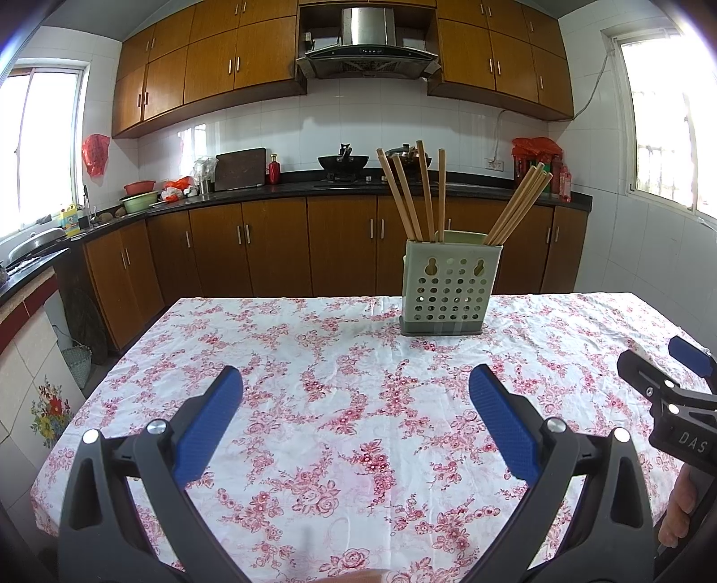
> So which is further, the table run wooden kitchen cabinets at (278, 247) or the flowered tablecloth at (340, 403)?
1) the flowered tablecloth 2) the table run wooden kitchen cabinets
2
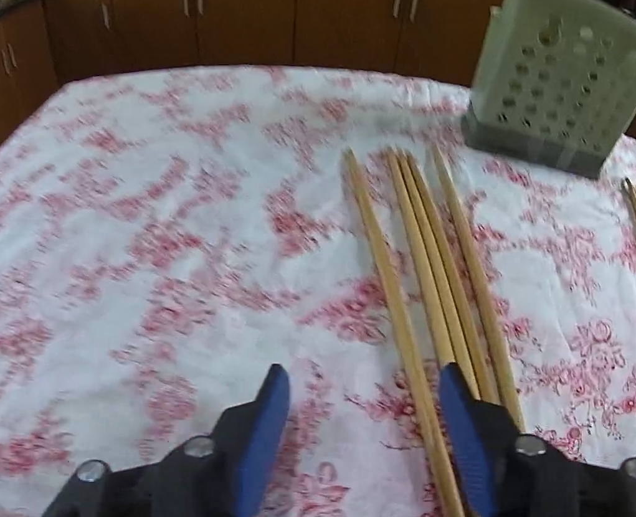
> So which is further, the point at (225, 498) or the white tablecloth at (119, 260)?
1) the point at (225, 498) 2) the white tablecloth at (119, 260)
2
